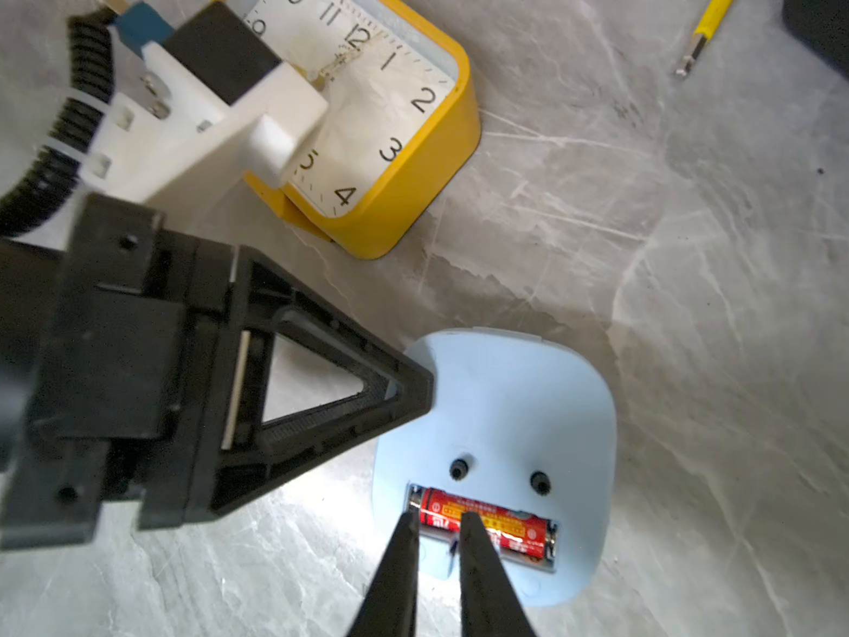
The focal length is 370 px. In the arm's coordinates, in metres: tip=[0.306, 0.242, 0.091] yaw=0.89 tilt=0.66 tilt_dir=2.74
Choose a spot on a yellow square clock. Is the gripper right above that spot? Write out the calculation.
Yellow square clock: pixel (389, 71)
Where the gripper would land: (462, 489)
Offset right in the picture ≈ -0.036 m
Offset up in the picture ≈ 0.177 m
Picture right, in the arm's axes = (cos(yaw), sin(yaw)) = (cos(0.89), sin(0.89)) = (0.629, 0.777)
Picture up, in the arm's axes = (-sin(yaw), cos(yaw)) = (-0.777, 0.629)
Move = offset right * picture right + offset up * picture up = -0.036 * (0.629, 0.777) + 0.177 * (-0.777, 0.629) = (-0.160, 0.083) m
Target = tip + move = (0.306, 0.242) + (-0.160, 0.083) = (0.146, 0.325) m
Length of the move = sqrt((-0.160)^2 + 0.083^2) = 0.180 m
Lined up (within 0.02 m)? 0.180 >= 0.02, so no
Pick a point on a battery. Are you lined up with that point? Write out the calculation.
Battery: pixel (522, 534)
Where the gripper would land: (462, 489)
Offset right in the picture ≈ 0.022 m
Offset up in the picture ≈ -0.013 m
Picture right, in the arm's axes = (cos(yaw), sin(yaw)) = (cos(0.89), sin(0.89)) = (0.629, 0.777)
Picture up, in the arm's axes = (-sin(yaw), cos(yaw)) = (-0.777, 0.629)
Move = offset right * picture right + offset up * picture up = 0.022 * (0.629, 0.777) + (-0.013) * (-0.777, 0.629) = (0.024, 0.009) m
Target = tip + move = (0.306, 0.242) + (0.024, 0.009) = (0.330, 0.251) m
Length of the move = sqrt(0.024^2 + 0.009^2) = 0.026 m
Lined up (within 0.02 m)? 0.026 >= 0.02, so no
